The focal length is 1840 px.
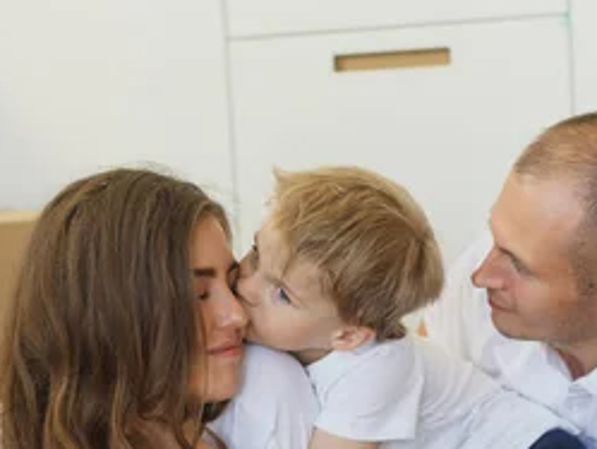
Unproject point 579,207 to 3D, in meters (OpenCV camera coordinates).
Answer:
(0.28, -0.02, 1.84)

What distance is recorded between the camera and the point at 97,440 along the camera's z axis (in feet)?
5.73

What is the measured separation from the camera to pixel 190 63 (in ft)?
10.4

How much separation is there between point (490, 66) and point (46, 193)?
0.93 metres

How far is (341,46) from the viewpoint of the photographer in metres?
2.99

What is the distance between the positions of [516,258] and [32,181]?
166cm

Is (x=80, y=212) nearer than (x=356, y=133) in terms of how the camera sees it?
Yes

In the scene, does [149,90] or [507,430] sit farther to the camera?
[149,90]

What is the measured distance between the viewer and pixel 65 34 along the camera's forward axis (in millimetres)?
3294

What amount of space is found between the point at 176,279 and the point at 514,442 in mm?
429

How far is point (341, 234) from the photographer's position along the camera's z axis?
173 cm

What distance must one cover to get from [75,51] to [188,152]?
0.30 metres

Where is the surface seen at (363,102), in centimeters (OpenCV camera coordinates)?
(10, -20, 297)

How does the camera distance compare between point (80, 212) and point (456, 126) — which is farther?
point (456, 126)

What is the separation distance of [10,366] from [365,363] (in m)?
0.34

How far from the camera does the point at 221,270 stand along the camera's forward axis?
5.87 feet

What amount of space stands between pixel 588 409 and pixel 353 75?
1124mm

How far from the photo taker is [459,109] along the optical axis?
9.46ft

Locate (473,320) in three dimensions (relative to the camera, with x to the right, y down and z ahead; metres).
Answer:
(0.20, 0.11, 2.15)

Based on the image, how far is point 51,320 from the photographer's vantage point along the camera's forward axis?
5.67 feet

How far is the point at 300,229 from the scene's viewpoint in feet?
5.68
